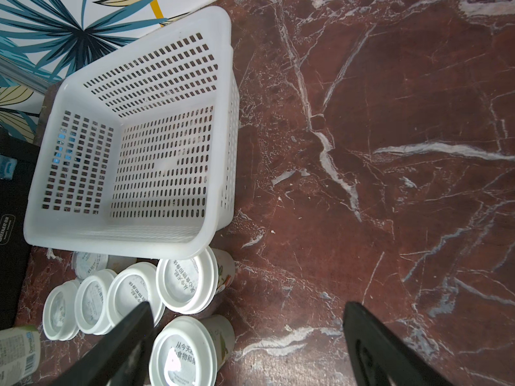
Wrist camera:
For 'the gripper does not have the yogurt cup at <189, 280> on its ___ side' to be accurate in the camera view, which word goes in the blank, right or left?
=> Right.
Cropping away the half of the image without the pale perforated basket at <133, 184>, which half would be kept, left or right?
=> Left.
